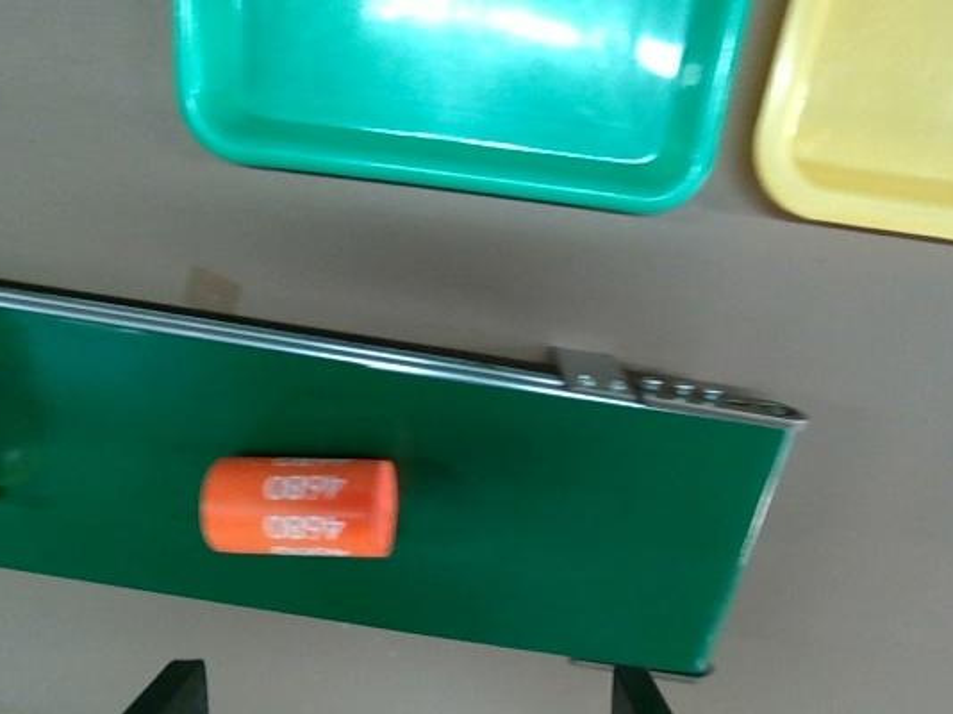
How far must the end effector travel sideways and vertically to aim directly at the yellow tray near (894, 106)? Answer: 22.1 cm to the right, 19.5 cm up
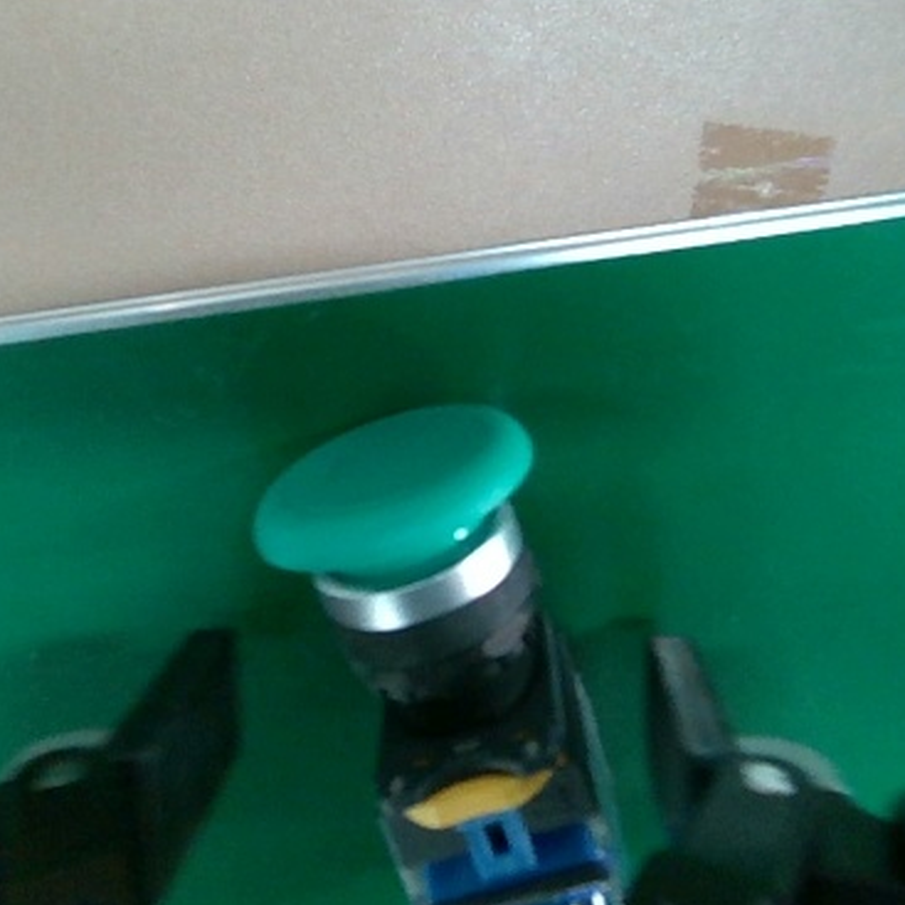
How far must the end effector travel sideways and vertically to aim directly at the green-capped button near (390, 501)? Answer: 0.6 cm to the left, 3.9 cm up
